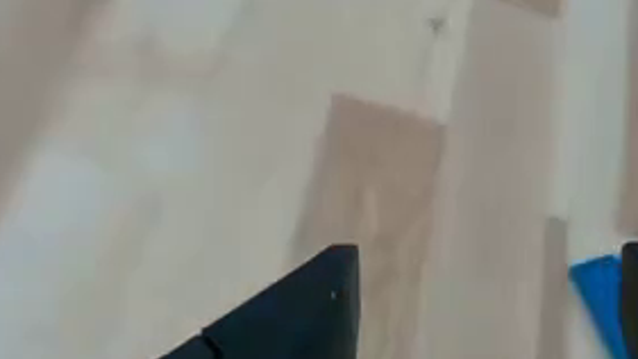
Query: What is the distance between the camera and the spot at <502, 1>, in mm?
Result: 324 mm
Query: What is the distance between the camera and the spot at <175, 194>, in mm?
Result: 256 mm
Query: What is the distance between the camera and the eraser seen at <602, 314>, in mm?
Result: 259 mm
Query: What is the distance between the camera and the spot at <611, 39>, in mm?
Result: 326 mm
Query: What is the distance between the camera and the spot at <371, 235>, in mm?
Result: 260 mm
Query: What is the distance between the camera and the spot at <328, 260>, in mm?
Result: 100 mm
